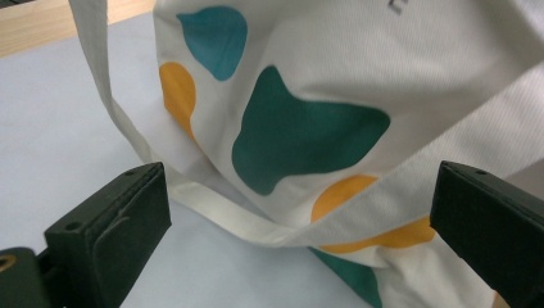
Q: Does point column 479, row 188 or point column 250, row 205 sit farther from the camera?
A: point column 250, row 205
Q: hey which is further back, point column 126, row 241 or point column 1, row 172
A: point column 1, row 172
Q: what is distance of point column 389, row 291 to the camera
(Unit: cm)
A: approximately 22.2 cm
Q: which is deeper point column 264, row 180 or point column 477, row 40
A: point column 264, row 180
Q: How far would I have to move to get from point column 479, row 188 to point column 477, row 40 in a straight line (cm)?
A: approximately 7.3 cm
